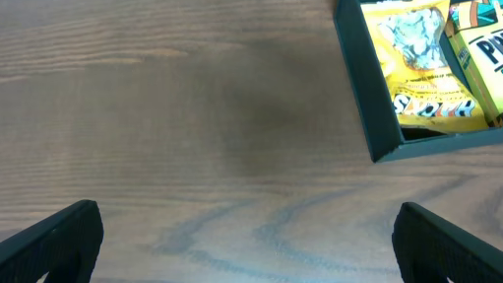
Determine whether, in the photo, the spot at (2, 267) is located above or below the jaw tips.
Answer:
Below
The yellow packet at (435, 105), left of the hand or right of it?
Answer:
Right
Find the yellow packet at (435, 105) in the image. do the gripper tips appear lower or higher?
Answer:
Lower
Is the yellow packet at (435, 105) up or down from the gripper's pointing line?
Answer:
Down
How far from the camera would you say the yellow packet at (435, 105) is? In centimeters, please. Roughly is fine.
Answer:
~30 cm
